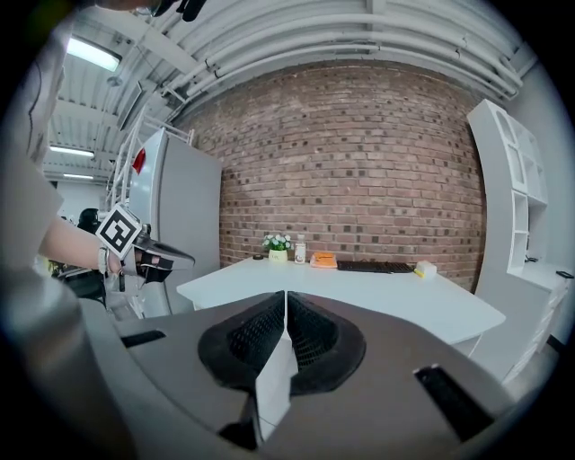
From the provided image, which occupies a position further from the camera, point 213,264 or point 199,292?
point 213,264

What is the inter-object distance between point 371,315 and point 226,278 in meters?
0.647

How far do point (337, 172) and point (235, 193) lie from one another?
2.567 ft

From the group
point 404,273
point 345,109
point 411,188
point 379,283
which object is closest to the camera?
point 379,283

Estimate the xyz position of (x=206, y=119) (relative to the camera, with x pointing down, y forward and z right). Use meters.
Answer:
(-1.242, 1.168, -0.941)

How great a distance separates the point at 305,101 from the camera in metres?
0.835

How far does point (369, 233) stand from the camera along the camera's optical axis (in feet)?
2.515

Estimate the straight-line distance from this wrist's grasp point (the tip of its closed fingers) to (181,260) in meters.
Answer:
0.232

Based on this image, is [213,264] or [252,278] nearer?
[252,278]

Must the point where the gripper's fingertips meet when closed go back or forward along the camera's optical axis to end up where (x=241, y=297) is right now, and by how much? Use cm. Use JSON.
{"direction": "forward", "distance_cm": 32.8}

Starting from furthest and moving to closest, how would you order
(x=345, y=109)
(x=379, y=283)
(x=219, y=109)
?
(x=219, y=109)
(x=345, y=109)
(x=379, y=283)

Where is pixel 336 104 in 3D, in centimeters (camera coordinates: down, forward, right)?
(-90.4, 76.7, 35.2)

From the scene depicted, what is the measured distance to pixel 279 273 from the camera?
26.70 inches

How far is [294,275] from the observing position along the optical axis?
0.661 m

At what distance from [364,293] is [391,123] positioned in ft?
3.524

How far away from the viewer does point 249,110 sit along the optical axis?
0.986 metres

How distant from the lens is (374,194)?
0.747 meters

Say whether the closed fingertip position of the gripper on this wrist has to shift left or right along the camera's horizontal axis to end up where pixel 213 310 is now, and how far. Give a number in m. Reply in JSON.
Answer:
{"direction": "left", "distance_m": 0.040}

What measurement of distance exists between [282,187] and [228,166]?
1.824 feet

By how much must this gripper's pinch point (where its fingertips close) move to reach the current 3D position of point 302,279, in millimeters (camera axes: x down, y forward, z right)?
(191, 501, 71)

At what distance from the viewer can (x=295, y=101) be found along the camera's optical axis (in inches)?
33.77

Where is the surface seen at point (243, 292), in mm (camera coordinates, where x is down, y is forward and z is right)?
(246, 473, -172)

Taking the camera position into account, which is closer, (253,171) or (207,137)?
(253,171)

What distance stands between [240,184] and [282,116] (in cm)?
64.6

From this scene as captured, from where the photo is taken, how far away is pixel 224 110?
3.546ft

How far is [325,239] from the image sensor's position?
0.853m

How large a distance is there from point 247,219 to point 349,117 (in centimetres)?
106.6
